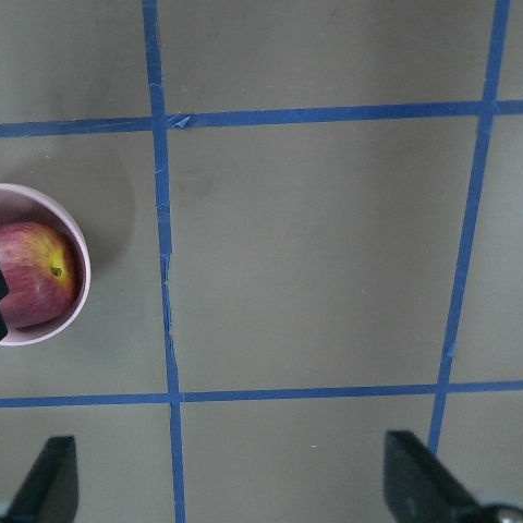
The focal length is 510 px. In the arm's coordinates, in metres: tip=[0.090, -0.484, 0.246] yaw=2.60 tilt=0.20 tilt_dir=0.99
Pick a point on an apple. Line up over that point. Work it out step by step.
Apple: at (33, 255)
Where the gripper would land: (208, 243)
Offset right in the picture: about -0.121 m
Offset up in the picture: about 0.009 m (measured in the arm's xy plane; from this camera angle, the point appears below the landing spot)
Picture right, in the arm's axes = (cos(yaw), sin(yaw)) = (cos(2.60), sin(2.60)) = (-0.857, 0.516)
Picture up, in the arm's axes = (-sin(yaw), cos(yaw)) = (-0.516, -0.857)
Move = offset right * picture right + offset up * picture up = -0.121 * (-0.857, 0.516) + 0.009 * (-0.516, -0.857) = (0.099, -0.070) m
Target = tip + move = (0.090, -0.484) + (0.099, -0.070) = (0.189, -0.554) m
Distance to move = sqrt(0.099^2 + (-0.070)^2) = 0.121 m
Lined up before moving (within 0.02 m)? 0.121 >= 0.02, so no
